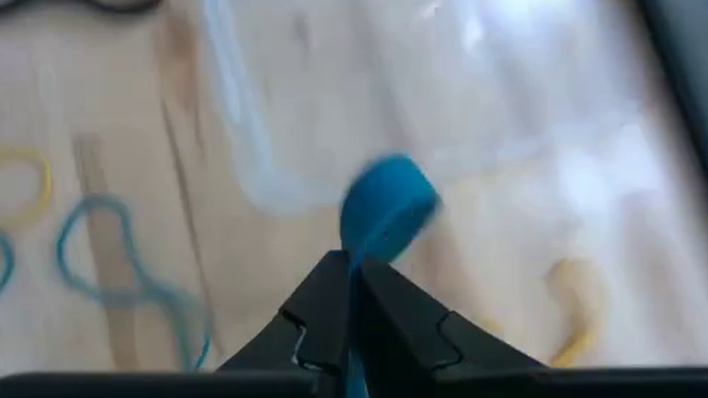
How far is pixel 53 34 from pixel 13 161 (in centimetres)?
6.6

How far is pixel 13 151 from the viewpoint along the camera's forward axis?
19.9 centimetres

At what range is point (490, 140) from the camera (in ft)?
1.01

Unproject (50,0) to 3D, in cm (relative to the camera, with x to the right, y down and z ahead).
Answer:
(-14.9, -9.8, 21.8)

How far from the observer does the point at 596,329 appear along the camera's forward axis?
1.008ft

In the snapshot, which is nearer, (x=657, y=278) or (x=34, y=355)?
(x=34, y=355)

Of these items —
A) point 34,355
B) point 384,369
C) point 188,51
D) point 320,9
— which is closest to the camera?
point 384,369

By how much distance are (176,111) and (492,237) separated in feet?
0.64

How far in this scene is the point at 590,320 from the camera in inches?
12.10

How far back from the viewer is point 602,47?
14.59 inches

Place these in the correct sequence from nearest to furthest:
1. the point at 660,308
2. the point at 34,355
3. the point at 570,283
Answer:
the point at 34,355, the point at 570,283, the point at 660,308

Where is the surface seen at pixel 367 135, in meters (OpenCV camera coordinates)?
(0.007, -0.036, 0.272)

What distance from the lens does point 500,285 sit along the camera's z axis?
28.7 cm

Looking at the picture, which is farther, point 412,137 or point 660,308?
point 660,308

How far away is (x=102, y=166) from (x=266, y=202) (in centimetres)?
8.0

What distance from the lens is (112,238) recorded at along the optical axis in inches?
8.18

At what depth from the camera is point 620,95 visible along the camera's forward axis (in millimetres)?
366

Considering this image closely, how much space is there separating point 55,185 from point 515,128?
0.884 ft

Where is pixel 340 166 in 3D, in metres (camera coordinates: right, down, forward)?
(-0.008, -0.018, 0.262)

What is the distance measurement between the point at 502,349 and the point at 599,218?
0.986ft

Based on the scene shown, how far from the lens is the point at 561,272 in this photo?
0.31 meters

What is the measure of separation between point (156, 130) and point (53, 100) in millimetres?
48

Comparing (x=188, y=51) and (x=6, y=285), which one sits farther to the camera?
(x=188, y=51)
